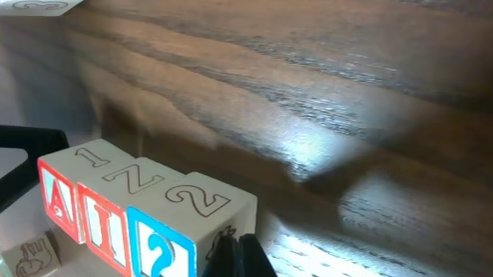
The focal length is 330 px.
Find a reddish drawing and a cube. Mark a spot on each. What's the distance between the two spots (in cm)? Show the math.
Reddish drawing: pixel (182, 193), depth ≈ 10.7 cm
Cube: pixel (193, 209), depth ≈ 9.8 cm
Gap across the image ≈ 0.6 cm
Depth gap = 10.7 - 9.8 = 0.9 cm
Distance = √(gap across the image² + depth gap²) = √(0.6² + 0.9²) = 1.1 cm
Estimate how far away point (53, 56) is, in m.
0.164
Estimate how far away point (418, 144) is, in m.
0.073
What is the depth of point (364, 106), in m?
0.078
